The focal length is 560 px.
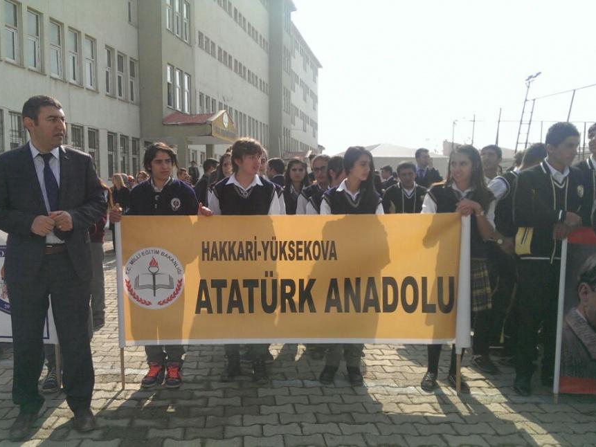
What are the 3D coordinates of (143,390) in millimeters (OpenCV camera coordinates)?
(-1283, 1390, 4593)

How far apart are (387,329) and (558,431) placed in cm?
137

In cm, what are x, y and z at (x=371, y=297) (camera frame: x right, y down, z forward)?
(59, 60, 462)

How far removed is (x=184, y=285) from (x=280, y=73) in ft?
208

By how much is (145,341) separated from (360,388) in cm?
184

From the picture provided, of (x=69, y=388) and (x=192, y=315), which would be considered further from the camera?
(x=192, y=315)

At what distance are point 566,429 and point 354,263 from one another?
1.89 meters

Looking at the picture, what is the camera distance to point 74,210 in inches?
150

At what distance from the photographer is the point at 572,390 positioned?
180 inches

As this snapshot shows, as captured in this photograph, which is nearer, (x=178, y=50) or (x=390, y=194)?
(x=390, y=194)

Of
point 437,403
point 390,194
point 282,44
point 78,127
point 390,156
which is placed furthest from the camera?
point 282,44

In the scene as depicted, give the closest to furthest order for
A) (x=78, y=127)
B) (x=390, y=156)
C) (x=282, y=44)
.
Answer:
1. (x=78, y=127)
2. (x=390, y=156)
3. (x=282, y=44)

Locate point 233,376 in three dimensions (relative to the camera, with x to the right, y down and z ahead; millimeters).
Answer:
(-569, 1350, 4918)

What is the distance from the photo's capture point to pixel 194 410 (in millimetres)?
4192

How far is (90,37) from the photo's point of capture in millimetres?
22409

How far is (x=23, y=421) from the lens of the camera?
3754mm

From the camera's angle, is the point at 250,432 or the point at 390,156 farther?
the point at 390,156

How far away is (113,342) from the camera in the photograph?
606cm

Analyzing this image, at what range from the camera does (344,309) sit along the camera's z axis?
4609mm

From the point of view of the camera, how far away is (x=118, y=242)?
4.47 meters

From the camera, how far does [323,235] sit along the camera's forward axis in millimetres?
4629

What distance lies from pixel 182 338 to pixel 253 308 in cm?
63

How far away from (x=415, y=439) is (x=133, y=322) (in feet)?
7.69
